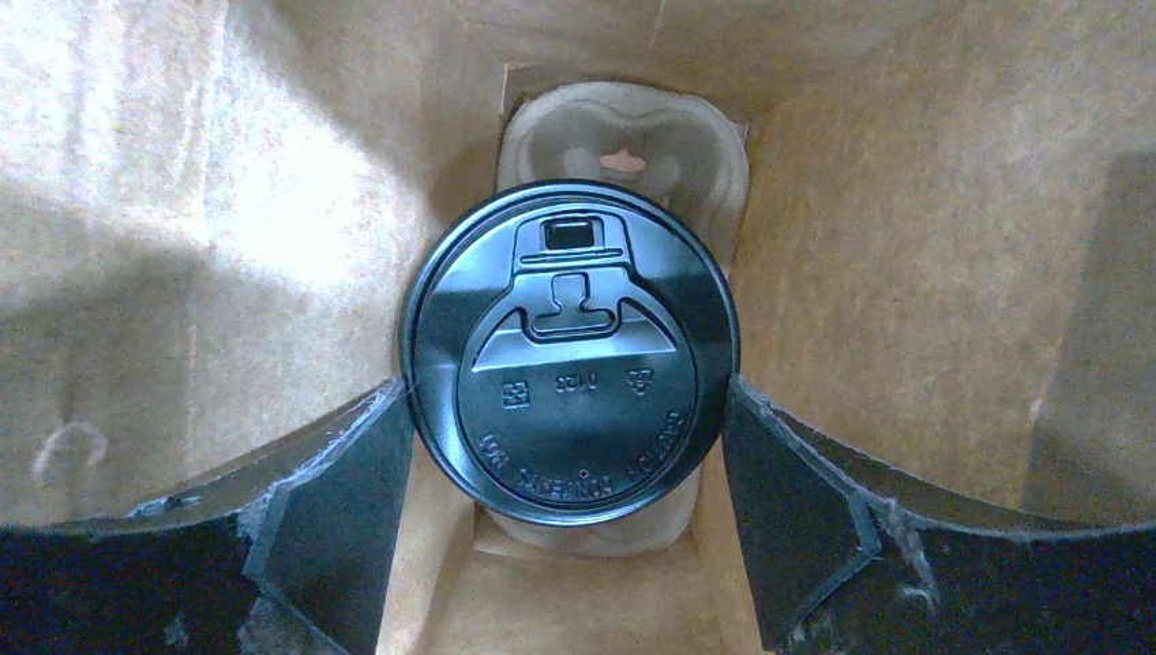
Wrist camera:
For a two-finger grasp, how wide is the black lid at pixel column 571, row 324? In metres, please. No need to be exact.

0.07

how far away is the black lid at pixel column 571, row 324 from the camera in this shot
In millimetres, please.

128

